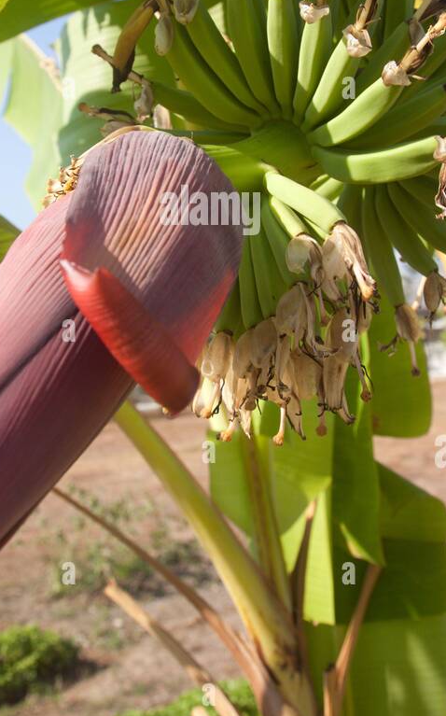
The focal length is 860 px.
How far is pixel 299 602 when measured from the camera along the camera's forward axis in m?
1.62

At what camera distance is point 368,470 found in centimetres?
161

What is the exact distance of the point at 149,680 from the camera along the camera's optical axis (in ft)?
14.2

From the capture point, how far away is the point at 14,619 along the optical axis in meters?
5.09

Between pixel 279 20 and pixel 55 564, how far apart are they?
5.27 metres

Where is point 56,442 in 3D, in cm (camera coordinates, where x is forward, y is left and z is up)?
(41, 8, -4)

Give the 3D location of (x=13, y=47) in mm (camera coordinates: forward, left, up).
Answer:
(2366, 598, 884)

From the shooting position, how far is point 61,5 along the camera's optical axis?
175 cm

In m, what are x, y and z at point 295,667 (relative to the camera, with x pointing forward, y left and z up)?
(1.53, -0.12, -0.52)

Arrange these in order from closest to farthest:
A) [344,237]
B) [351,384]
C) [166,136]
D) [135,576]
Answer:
1. [166,136]
2. [344,237]
3. [351,384]
4. [135,576]

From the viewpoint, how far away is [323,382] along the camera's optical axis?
0.71m

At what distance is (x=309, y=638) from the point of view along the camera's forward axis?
1.66 metres

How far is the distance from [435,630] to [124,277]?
1.53 meters

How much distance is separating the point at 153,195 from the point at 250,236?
0.72 ft

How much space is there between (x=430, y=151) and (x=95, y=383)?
0.35m

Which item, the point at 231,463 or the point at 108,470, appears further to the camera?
the point at 108,470

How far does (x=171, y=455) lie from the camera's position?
4.84 feet

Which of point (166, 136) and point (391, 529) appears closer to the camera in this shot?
point (166, 136)

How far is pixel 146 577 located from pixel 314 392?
5.15 metres

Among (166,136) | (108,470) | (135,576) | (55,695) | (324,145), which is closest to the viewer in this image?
(166,136)

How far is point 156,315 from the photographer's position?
16.1 inches

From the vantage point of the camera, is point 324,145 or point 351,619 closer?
point 324,145

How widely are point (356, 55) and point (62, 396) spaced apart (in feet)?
1.32
